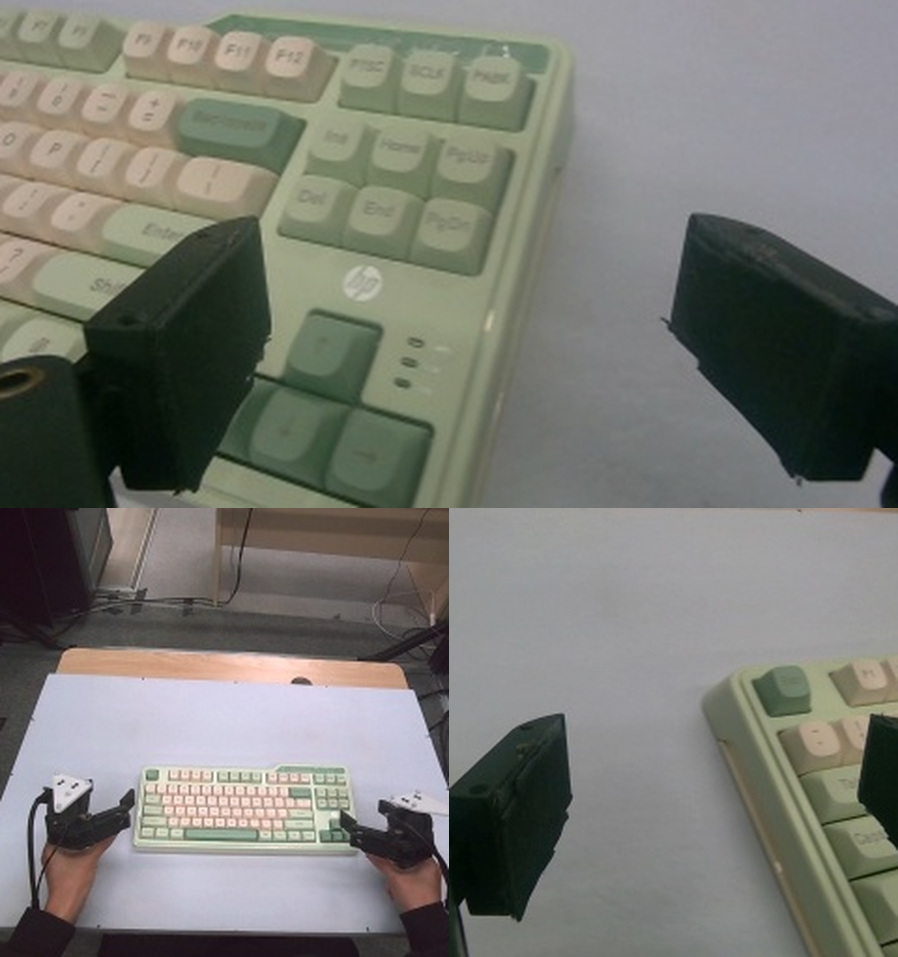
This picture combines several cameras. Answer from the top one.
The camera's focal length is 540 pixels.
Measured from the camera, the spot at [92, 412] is 0.063 metres away.
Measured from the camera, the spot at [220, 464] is 0.117 metres away.
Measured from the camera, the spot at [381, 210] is 0.137 metres away.
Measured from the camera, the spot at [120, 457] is 0.067 metres away.
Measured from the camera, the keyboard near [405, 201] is 0.138 metres away.
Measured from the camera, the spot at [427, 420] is 0.118 metres away.
